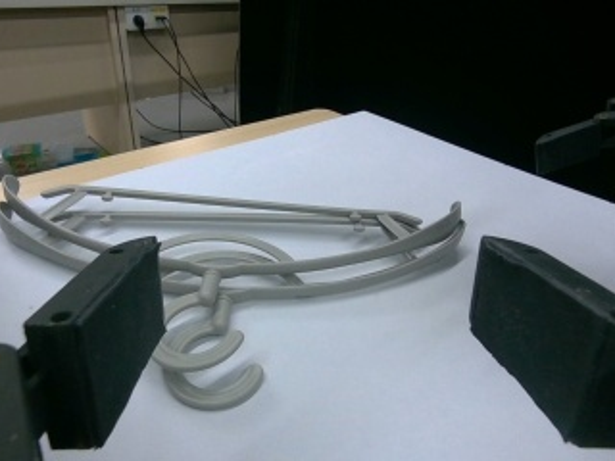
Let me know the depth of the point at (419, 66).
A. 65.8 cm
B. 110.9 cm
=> B.
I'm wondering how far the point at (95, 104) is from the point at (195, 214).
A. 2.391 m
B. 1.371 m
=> B.
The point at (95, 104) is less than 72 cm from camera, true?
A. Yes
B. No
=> B.
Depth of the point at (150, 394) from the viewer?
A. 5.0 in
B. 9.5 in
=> B.
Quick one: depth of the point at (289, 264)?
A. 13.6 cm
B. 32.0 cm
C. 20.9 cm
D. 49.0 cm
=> B.
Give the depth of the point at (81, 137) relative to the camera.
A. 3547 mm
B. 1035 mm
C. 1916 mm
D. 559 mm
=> C.
